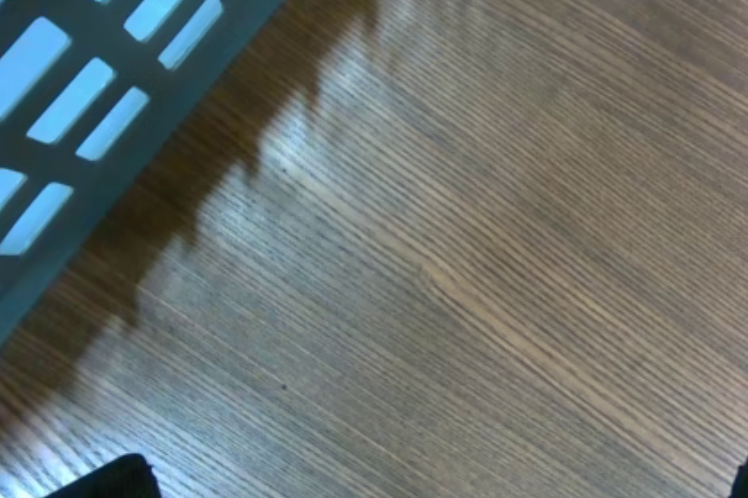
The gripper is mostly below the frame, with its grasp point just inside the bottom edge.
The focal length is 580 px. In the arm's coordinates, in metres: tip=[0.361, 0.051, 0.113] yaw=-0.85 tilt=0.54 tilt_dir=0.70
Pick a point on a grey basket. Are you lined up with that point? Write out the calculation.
Grey basket: at (52, 58)
Spot straight below the gripper: (444, 399)
Gap right in the image ≈ -0.096 m
Gap up in the image ≈ 0.091 m
Image right, in the arm's axes = (cos(yaw), sin(yaw)) = (cos(-0.85), sin(-0.85)) = (0.660, -0.751)
Image up, in the arm's axes = (-sin(yaw), cos(yaw)) = (0.751, 0.660)
Move = gap right * image right + gap up * image up = -0.096 * (0.660, -0.751) + 0.091 * (0.751, 0.660) = (0.005, 0.132) m
New position = tip + move = (0.361, 0.051) + (0.005, 0.132) = (0.366, 0.183) m
Distance to move = sqrt(0.005^2 + 0.132^2) = 0.132 m
Lined up (within 0.02 m)? 0.132 >= 0.02, so no
